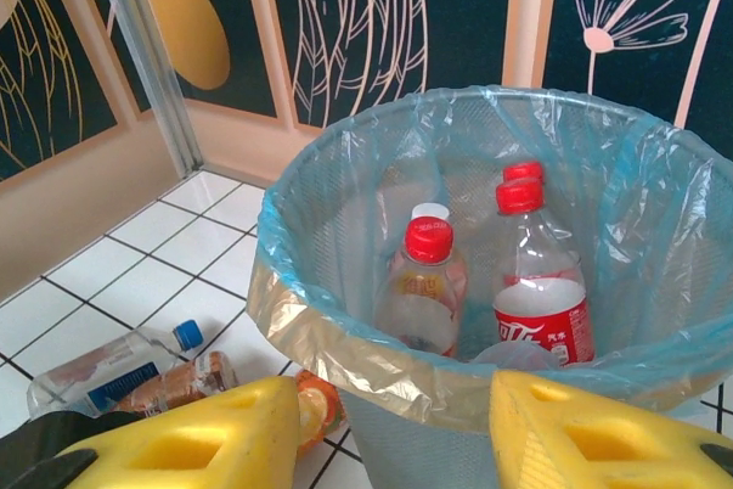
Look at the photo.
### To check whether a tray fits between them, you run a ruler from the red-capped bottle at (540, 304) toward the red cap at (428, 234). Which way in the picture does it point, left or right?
left

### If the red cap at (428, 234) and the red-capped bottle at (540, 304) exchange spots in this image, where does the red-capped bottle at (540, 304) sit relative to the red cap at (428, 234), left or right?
left

